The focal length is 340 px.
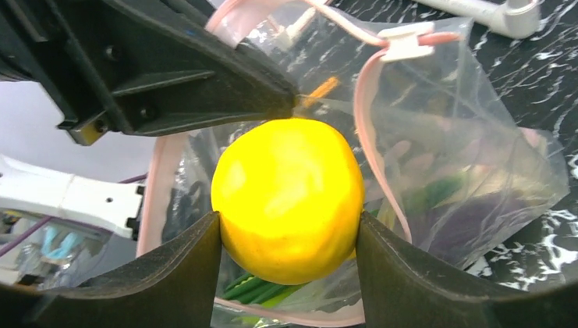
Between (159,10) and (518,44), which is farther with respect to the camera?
(518,44)

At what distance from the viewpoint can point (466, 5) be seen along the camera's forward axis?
1.481 feet

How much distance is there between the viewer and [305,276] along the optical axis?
5.06 inches

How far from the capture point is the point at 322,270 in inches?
5.09

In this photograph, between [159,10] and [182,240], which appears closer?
[182,240]

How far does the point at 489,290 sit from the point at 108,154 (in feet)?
2.608

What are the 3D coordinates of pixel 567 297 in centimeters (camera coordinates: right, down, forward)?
(3.3, 1.6, 3.8)

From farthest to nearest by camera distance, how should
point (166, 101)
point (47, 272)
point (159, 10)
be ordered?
point (47, 272) → point (166, 101) → point (159, 10)

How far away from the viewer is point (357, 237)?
0.141 meters

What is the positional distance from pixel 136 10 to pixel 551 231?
36.8 centimetres

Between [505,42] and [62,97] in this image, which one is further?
[505,42]

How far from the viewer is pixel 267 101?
0.144 metres

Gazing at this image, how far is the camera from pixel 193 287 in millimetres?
102

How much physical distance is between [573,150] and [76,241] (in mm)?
918

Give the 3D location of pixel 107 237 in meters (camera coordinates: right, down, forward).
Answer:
(-0.403, 0.162, 0.746)

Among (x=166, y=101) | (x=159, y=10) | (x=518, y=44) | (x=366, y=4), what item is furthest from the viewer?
(x=366, y=4)

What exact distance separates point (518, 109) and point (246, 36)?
361mm

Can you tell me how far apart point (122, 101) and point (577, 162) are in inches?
15.37

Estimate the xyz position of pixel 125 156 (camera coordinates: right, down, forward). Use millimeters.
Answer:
(-365, -16, 756)

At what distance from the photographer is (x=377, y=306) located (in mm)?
109

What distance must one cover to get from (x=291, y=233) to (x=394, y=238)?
36 mm

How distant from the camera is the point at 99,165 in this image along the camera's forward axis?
0.734 metres

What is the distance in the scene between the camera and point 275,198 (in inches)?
4.95
